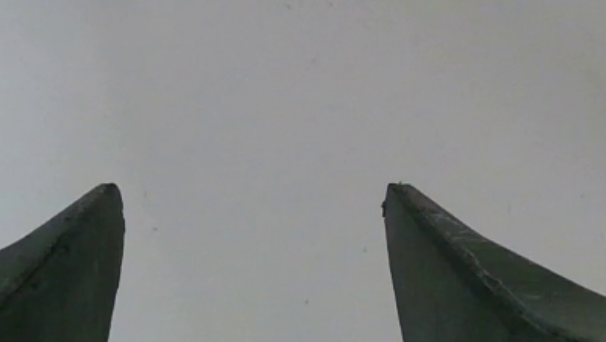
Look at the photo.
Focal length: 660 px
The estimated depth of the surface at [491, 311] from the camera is 8.5 centimetres.
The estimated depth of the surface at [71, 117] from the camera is 28.8 centimetres.
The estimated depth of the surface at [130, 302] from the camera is 28.4 centimetres.
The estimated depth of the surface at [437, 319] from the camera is 11.0 centimetres.
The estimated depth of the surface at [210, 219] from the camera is 30.1 centimetres.
